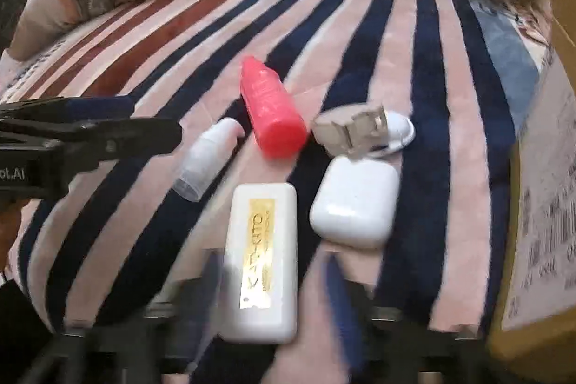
Looking at the image, the pink spray bottle is positioned relative to the white earbud case at [354, 205] in this vertical direction: up.
Carrying the gold label to the white earbud case at [354, 205] means a horizontal move to the right in the frame.
For the tape dispenser to get to the gold label, it must be dragged across the image to the left.
In this shot, the vertical image direction of the pink spray bottle with respect to the gold label is up.
The way the tape dispenser must go, vertically in the frame, to land at the white earbud case at [354, 205] is down.
